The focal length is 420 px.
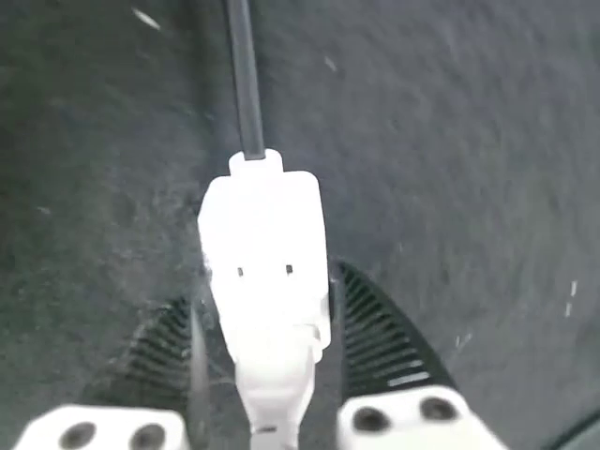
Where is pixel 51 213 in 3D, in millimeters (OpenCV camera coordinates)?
(-66, -1, 116)

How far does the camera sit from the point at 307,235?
102 mm

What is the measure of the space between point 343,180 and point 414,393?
0.06 metres

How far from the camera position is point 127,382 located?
0.09 m

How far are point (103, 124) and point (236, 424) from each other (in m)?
0.12

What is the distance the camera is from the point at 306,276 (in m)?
0.11

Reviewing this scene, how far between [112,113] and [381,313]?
0.272 ft

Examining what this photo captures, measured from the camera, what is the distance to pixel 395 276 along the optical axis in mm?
136

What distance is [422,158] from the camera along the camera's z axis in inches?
4.66

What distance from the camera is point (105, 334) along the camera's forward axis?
13.5cm

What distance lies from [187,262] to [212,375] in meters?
0.05

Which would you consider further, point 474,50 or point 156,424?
point 474,50

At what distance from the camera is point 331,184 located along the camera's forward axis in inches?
4.70

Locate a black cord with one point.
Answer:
[242,76]

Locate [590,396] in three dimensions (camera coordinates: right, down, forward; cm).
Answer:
(12.0, 7.2, 17.2)

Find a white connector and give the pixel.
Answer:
(263, 244)

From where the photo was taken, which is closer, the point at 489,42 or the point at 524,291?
the point at 489,42

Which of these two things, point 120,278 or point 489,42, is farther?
point 120,278

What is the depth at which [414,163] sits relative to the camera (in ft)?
0.39
